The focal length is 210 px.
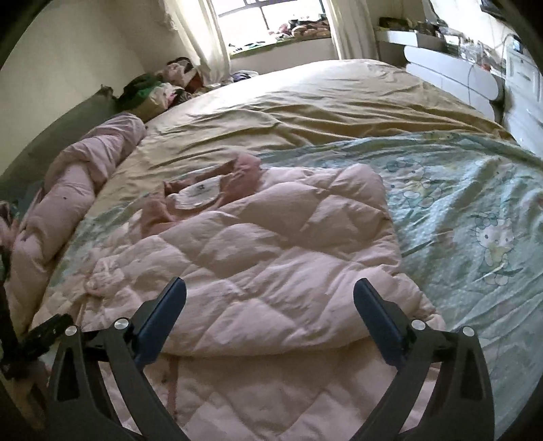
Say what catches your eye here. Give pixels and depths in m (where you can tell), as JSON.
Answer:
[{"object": "cartoon bedsheet", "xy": [475, 210]}, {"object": "white neck label", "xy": [199, 196], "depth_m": 0.347}, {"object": "pink jacket", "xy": [271, 244], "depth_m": 0.207}, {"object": "window", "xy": [271, 13]}]

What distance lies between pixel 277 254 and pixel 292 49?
257.5 cm

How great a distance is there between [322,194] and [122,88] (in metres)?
2.327

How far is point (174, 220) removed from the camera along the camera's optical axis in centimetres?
32.1

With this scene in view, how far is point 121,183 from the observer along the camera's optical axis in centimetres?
62.9

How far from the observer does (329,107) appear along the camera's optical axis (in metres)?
0.469

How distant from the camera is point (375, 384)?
107mm

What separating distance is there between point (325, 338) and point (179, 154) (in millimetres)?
621

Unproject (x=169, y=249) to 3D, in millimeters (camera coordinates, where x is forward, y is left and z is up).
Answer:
(232, 122, -32)

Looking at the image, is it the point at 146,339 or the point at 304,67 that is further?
the point at 304,67

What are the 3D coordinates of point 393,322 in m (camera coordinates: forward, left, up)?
(0.070, -0.052, -0.042)

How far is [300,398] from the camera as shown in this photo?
119 millimetres

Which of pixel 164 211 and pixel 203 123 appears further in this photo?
pixel 203 123

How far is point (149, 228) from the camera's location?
0.312 m

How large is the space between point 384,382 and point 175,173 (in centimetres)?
56.8

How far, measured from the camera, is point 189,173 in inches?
16.39

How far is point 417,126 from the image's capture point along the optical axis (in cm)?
32.2

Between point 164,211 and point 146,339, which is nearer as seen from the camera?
point 146,339
